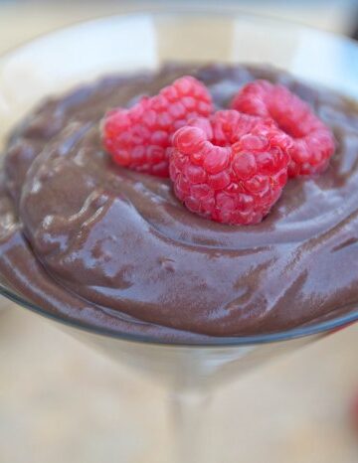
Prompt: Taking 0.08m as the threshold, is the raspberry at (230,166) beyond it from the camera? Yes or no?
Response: Yes.

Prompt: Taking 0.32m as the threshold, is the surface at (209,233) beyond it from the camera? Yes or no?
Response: No.

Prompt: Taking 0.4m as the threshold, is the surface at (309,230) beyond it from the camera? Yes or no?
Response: No.

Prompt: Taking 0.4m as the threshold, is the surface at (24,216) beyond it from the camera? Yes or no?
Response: No.

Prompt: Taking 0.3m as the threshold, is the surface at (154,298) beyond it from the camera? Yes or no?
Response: No.

